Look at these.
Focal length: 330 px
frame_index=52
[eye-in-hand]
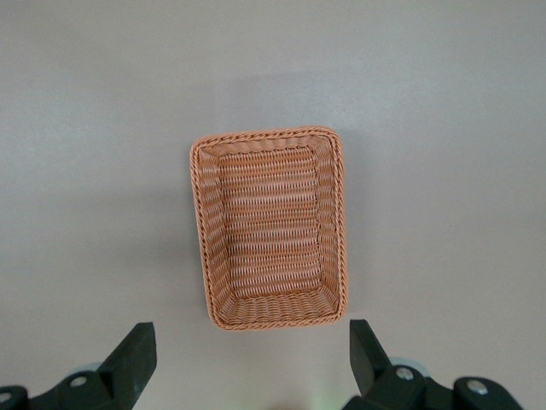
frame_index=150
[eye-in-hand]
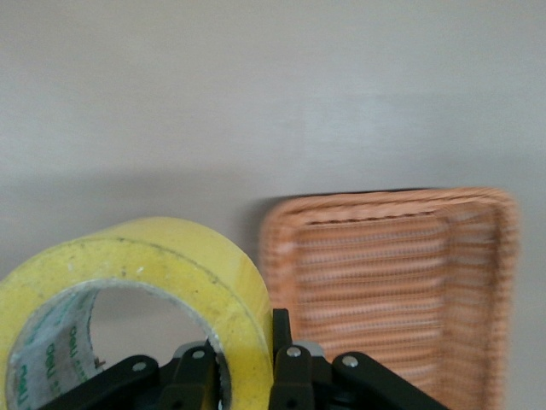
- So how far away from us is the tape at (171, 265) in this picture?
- 4.2 inches
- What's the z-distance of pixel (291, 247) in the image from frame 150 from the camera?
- 13.1 inches
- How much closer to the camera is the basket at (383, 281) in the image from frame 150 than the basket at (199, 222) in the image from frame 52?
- 7.4 inches
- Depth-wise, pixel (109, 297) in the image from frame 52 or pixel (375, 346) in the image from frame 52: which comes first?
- pixel (375, 346) in the image from frame 52
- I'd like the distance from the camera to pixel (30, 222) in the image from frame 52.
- 24.1 inches
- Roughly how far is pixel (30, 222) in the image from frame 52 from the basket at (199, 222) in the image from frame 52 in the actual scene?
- 13.4 inches
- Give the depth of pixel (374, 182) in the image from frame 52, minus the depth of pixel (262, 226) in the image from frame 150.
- 10.2 inches
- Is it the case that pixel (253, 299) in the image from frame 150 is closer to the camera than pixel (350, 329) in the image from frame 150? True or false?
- true
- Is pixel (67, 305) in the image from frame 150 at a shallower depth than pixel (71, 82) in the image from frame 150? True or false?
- true
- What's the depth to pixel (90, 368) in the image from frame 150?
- 6.3 inches
